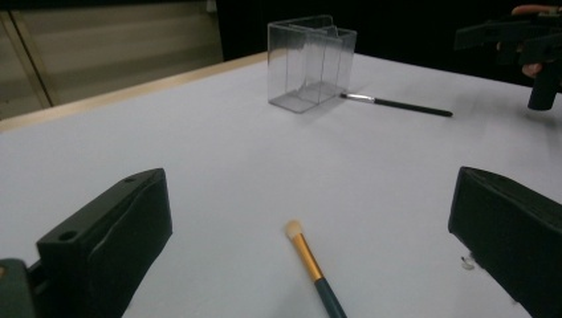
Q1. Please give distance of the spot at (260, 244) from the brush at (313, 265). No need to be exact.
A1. 4 centimeters

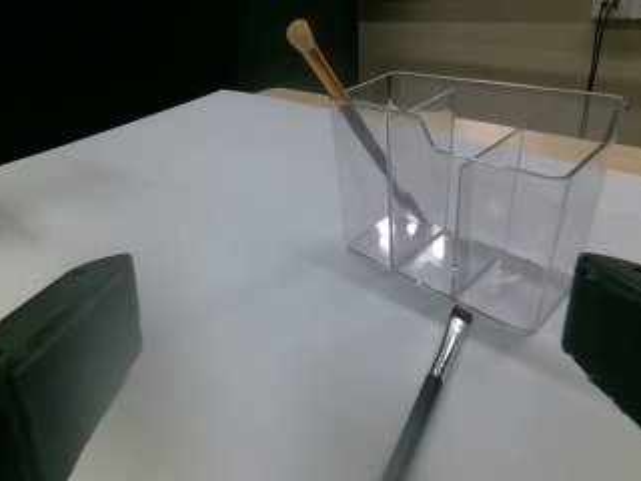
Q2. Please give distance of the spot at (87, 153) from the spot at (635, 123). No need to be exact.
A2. 143 centimeters

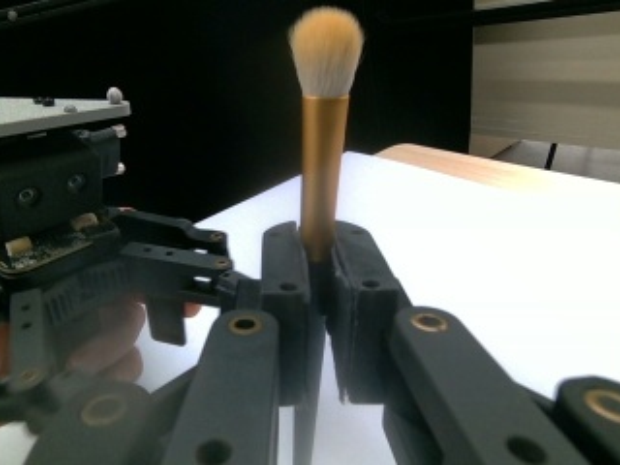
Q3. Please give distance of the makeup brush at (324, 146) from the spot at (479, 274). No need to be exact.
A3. 29 centimeters

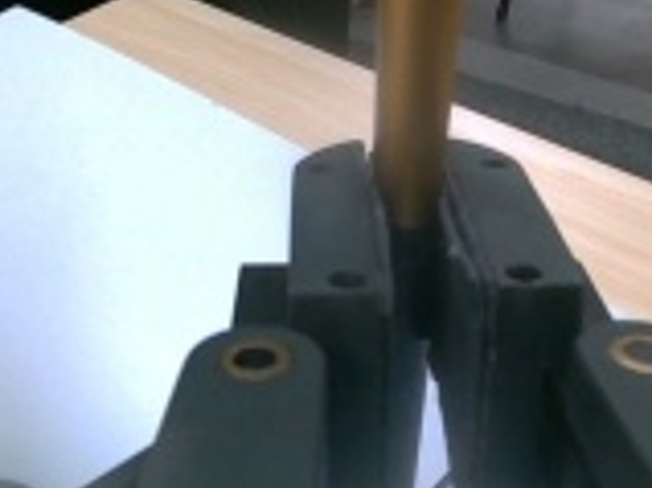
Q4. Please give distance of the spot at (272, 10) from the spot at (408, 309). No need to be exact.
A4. 129 centimeters

